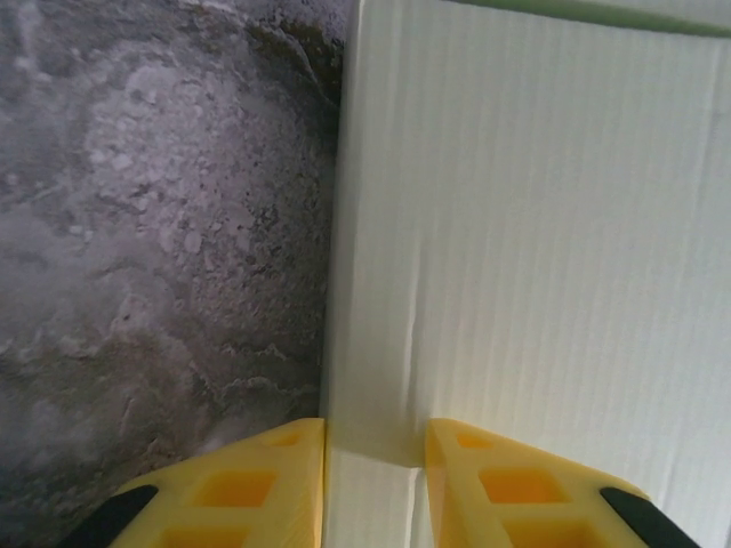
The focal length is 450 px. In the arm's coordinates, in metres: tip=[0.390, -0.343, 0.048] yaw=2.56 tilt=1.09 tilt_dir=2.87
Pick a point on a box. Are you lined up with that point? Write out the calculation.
Box: pixel (548, 228)
Going straight down, the gripper lands at: (377, 443)
Error right in the picture ≈ 0.021 m
Error up in the picture ≈ 0.044 m
Picture right, in the arm's axes = (cos(yaw), sin(yaw)) = (cos(2.56), sin(2.56)) = (-0.836, 0.549)
Picture up, in the arm's axes = (-sin(yaw), cos(yaw)) = (-0.549, -0.836)
Move = error right × picture right + error up × picture up = 0.021 × (-0.836, 0.549) + 0.044 × (-0.549, -0.836) = (-0.042, -0.025) m
Goal = tip + move = (0.390, -0.343) + (-0.042, -0.025) = (0.348, -0.368) m
Distance to move = √((-0.042)² + (-0.025)²) = 0.049 m
Lined up (within 0.02 m)? 0.049 ≥ 0.02, so no
